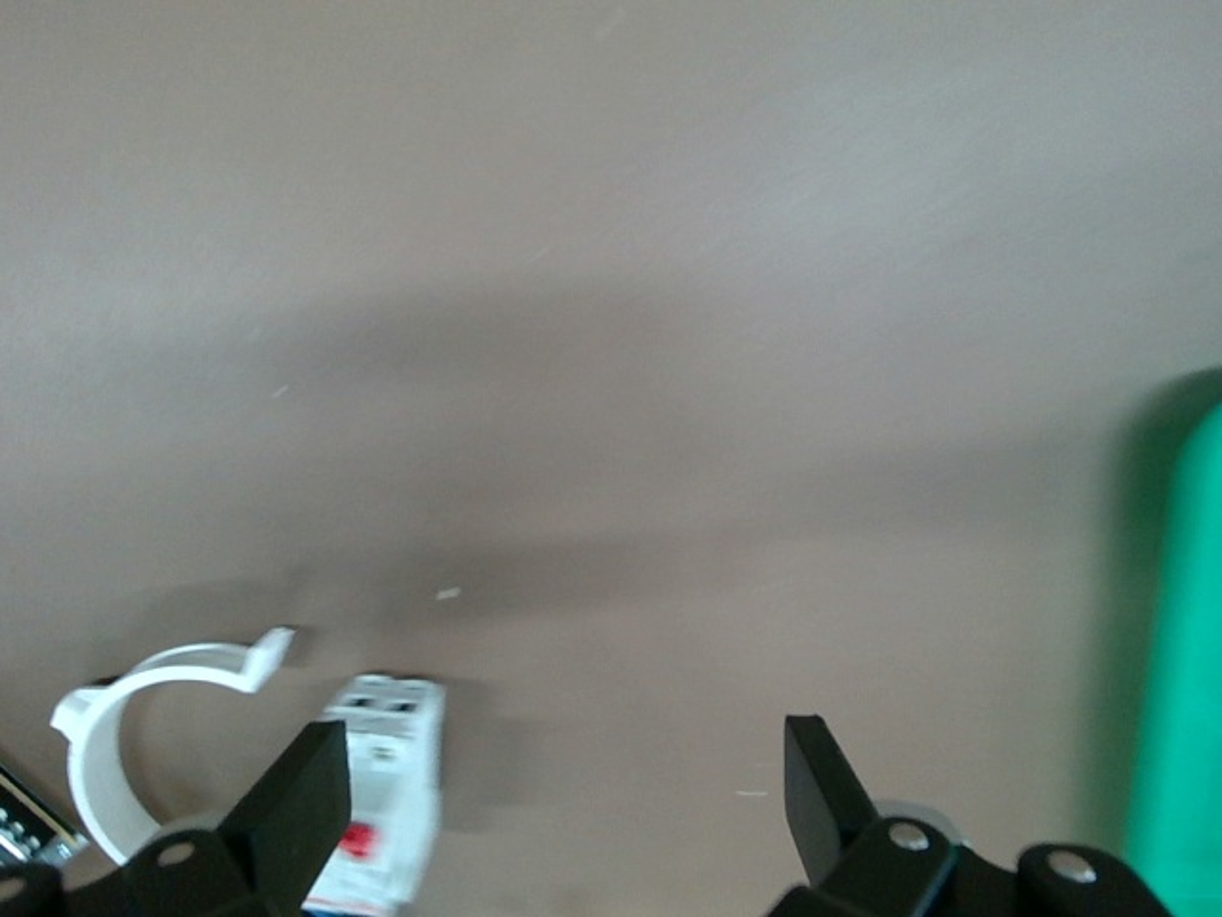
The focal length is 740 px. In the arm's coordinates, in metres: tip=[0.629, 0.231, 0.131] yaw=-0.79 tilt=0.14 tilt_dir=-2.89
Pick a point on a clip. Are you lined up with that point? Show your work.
Clip: pixel (98, 768)
Spot straight below the gripper: (609, 532)
Offset right in the image ≈ -0.224 m
Offset up in the image ≈ -0.105 m
Image right, in the arm's axes = (cos(yaw), sin(yaw)) = (cos(-0.79), sin(-0.79)) = (0.704, -0.710)
Image up, in the arm's axes = (-sin(yaw), cos(yaw)) = (0.710, 0.704)
Move = offset right * image right + offset up * image up = -0.224 * (0.704, -0.710) + (-0.105) * (0.710, 0.704) = (-0.232, 0.085) m
Goal = tip + move = (0.629, 0.231) + (-0.232, 0.085) = (0.397, 0.316) m
Distance to move = sqrt((-0.232)^2 + 0.085^2) = 0.247 m
Lined up (within 0.02 m)? 0.247 >= 0.02, so no
